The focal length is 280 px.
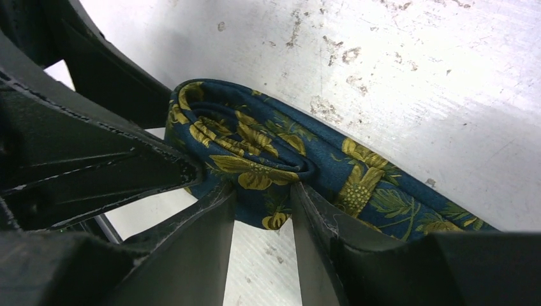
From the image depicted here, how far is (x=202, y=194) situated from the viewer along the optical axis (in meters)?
0.159

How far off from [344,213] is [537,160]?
0.086m

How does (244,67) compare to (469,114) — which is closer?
(469,114)

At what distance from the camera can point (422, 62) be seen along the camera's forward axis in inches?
5.14

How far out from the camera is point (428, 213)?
0.126m

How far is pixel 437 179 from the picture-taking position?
13.0cm

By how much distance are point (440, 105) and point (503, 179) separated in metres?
0.040

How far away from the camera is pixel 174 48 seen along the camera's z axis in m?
0.227

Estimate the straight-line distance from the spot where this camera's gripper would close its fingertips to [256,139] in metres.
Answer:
0.027

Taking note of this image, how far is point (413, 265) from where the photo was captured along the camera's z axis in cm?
3.5

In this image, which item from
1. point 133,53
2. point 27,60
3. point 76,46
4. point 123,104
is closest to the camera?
point 27,60

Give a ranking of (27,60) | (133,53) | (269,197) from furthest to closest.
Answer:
(133,53), (269,197), (27,60)

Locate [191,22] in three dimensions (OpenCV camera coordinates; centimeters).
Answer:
(-6.0, -10.2, 21.5)

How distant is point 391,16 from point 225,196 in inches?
4.67

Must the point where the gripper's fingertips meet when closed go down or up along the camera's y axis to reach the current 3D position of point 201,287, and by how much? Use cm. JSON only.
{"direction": "down", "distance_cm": 2.0}

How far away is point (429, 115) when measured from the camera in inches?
5.13

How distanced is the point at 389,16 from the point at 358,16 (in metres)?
0.016

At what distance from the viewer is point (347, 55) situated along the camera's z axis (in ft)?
0.492

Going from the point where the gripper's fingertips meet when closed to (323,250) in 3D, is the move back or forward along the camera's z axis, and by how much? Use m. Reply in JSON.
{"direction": "back", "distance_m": 0.075}

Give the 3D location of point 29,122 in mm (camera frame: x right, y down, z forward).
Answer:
(-94, -12, 107)

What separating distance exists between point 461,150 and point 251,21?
0.472 feet

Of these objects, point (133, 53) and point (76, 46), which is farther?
point (133, 53)

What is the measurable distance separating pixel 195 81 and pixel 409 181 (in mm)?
128

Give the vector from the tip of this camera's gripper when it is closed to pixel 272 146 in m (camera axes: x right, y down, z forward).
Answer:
(0.005, -0.021, 0.004)

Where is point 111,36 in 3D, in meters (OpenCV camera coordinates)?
(-0.159, -0.118, 0.279)

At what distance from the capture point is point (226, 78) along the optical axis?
0.650 ft

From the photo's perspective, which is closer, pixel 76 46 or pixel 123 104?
pixel 76 46
